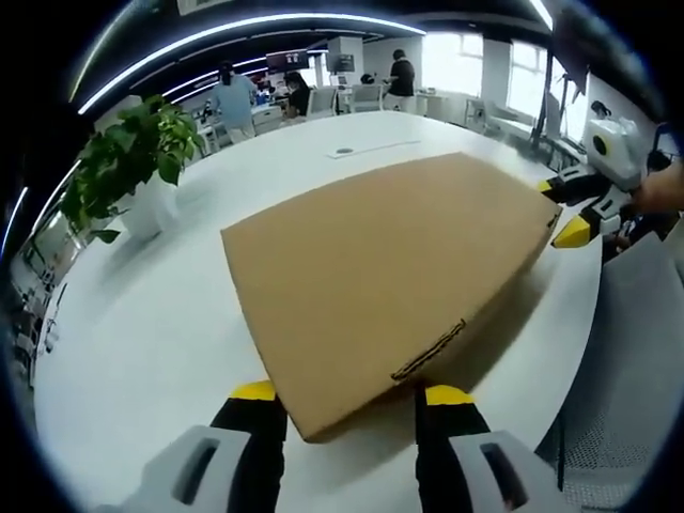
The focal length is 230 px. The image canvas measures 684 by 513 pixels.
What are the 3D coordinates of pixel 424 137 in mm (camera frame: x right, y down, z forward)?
(232, -450, 593)

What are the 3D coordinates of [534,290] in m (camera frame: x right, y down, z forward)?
(0.220, 0.015, 0.206)

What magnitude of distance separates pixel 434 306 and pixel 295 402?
6.9 cm

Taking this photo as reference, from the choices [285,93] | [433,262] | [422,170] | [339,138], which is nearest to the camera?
[433,262]

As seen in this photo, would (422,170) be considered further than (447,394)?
Yes

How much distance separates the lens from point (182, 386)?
15.8cm

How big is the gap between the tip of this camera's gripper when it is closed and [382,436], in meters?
0.072

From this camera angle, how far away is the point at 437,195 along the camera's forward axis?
0.504ft

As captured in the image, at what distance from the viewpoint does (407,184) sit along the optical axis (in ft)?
0.540

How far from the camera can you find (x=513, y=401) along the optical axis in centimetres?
13.6

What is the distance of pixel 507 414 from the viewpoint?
130mm

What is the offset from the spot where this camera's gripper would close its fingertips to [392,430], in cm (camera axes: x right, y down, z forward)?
(3.3, 6.3, 1.4)

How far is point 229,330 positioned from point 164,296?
14.7 centimetres

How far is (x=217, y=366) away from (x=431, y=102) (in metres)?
4.922

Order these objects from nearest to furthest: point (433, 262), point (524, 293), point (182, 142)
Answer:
point (433, 262)
point (524, 293)
point (182, 142)

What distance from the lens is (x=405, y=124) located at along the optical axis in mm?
731

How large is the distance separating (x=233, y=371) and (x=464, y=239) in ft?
0.695

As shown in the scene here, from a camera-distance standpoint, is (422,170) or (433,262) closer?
(433,262)

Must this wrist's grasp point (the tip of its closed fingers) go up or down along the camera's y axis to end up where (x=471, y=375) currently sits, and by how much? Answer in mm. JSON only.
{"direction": "down", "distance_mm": 32}

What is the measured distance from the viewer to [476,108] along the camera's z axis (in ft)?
9.555

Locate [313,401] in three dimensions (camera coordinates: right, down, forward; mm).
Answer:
(-14, 44, 71)

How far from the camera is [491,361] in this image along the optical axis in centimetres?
16.3

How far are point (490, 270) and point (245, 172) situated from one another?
57.2 centimetres

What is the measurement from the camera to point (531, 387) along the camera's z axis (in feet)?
0.454

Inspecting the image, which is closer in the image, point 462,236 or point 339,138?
point 462,236

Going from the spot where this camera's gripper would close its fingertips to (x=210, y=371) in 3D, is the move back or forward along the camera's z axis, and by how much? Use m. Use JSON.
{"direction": "forward", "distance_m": 0.047}

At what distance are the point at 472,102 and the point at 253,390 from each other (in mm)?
5012
